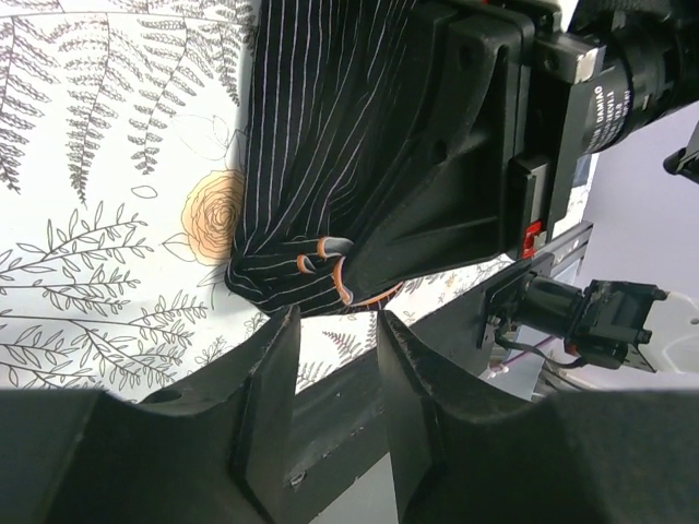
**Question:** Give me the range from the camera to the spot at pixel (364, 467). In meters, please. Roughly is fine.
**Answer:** about 0.35 m

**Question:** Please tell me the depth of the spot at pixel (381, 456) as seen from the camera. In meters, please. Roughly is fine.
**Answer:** about 0.37 m

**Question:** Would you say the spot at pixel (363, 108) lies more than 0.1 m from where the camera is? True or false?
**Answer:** true

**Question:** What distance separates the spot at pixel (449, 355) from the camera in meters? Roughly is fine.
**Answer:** about 0.41 m

